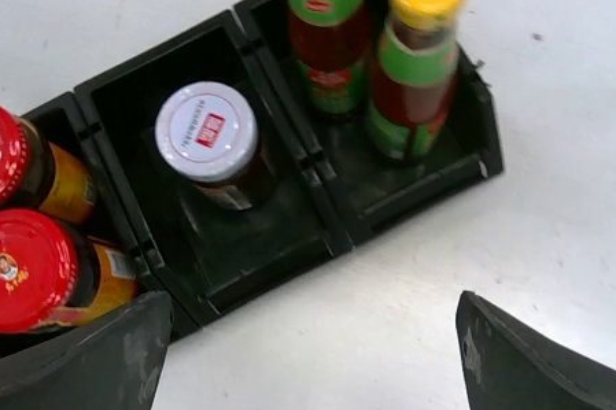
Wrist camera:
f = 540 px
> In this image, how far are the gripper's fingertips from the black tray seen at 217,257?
roughly 27.6 centimetres
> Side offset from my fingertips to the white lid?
left by 7.4 centimetres
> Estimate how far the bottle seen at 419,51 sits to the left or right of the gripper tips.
right by 4.6 centimetres
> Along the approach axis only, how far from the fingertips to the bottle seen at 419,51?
roughly 15.8 centimetres
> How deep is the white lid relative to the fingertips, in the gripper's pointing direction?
roughly 18.1 centimetres
